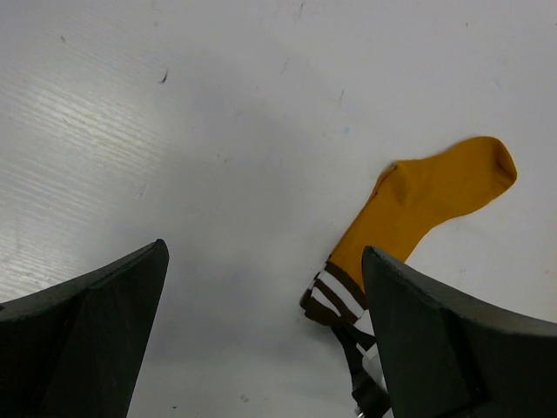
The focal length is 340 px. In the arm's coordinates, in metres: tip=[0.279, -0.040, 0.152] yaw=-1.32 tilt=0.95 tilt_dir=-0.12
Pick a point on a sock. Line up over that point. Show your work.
Sock: at (419, 193)
Spot straight below the gripper: (191, 229)
Error right in the picture: about 0.251 m
Error up in the picture: about 0.035 m
Picture right, in the arm's axes = (cos(yaw), sin(yaw)) = (cos(-1.32), sin(-1.32)) = (0.248, -0.969)
Picture up, in the arm's axes = (-sin(yaw), cos(yaw)) = (0.969, 0.248)
Move = error right * picture right + error up * picture up = 0.251 * (0.248, -0.969) + 0.035 * (0.969, 0.248) = (0.096, -0.235) m
Target = tip + move = (0.279, -0.040) + (0.096, -0.235) = (0.375, -0.275) m
Distance to move = sqrt(0.096^2 + (-0.235)^2) = 0.254 m
Lined up before the move (within 0.02 m)? 0.254 >= 0.02, so no
